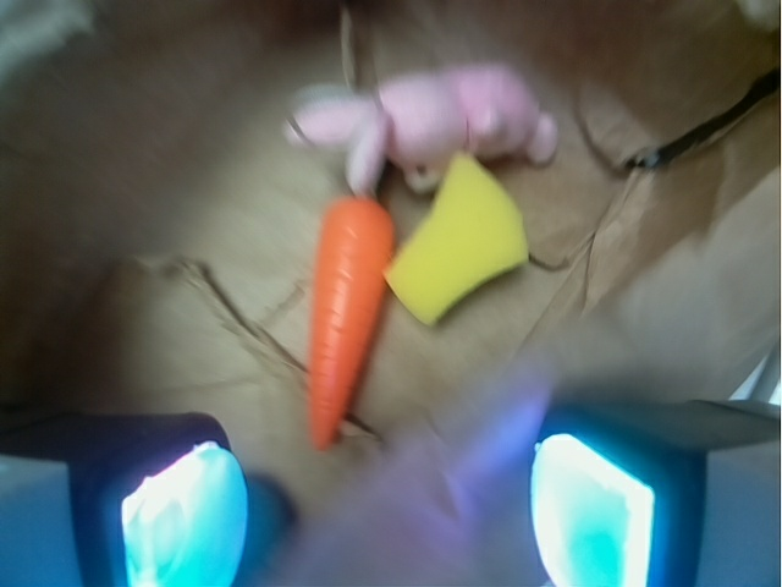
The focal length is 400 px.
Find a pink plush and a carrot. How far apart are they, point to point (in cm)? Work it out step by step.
Pink plush: pixel (439, 115), depth ≈ 13.5 cm
Carrot: pixel (346, 313), depth ≈ 15.2 cm
Offset in the image plane ≈ 7.5 cm
Depth offset = 15.2 − 13.5 = 1.7 cm
Straight-line distance = √(offset in the image plane² + depth offset²) = √(7.5² + 1.7²) = 7.7 cm
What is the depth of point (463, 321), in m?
0.171
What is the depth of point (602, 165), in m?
0.175
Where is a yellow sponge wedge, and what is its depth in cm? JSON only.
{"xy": [462, 241], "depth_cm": 14.5}
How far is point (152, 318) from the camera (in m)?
0.171
